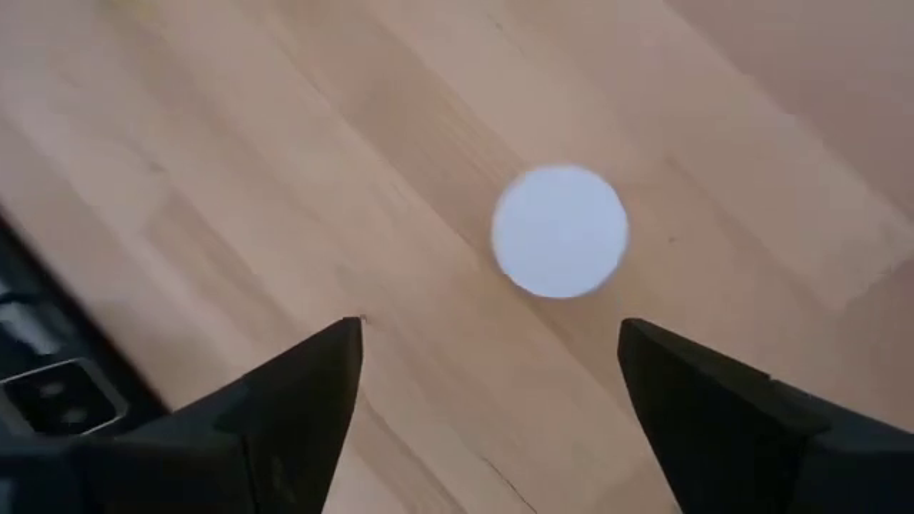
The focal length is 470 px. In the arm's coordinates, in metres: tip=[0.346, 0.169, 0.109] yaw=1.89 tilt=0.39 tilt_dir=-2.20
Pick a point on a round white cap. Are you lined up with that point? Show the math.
Round white cap: at (560, 232)
Going straight down, the gripper lands at: (535, 288)
Offset right in the picture ≈ 0.013 m
Offset up in the picture ≈ 0.025 m
Picture right, in the arm's axes = (cos(yaw), sin(yaw)) = (cos(1.89), sin(1.89)) = (-0.314, 0.949)
Picture up, in the arm's axes = (-sin(yaw), cos(yaw)) = (-0.949, -0.314)
Move = offset right * picture right + offset up * picture up = 0.013 * (-0.314, 0.949) + 0.025 * (-0.949, -0.314) = (-0.028, 0.004) m
New position = tip + move = (0.346, 0.169) + (-0.028, 0.004) = (0.318, 0.173) m
Distance to move = sqrt((-0.028)^2 + 0.004^2) = 0.028 m
Lined up (within 0.02 m)? 0.028 >= 0.02, so no
